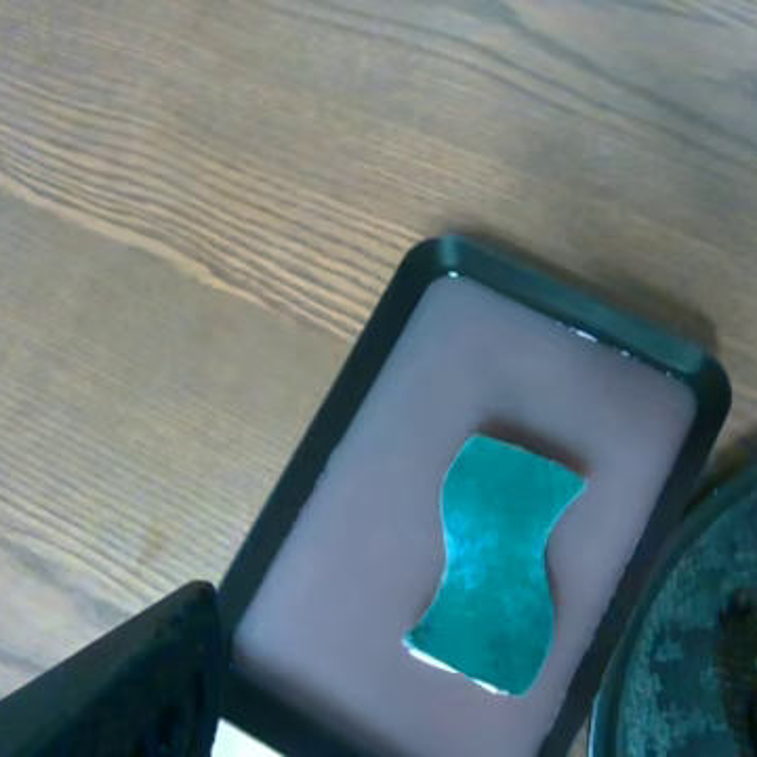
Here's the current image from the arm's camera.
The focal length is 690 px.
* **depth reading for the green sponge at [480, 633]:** 33.6 centimetres
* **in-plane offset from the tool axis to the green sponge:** Right: 0.6 centimetres, down: 18.9 centimetres
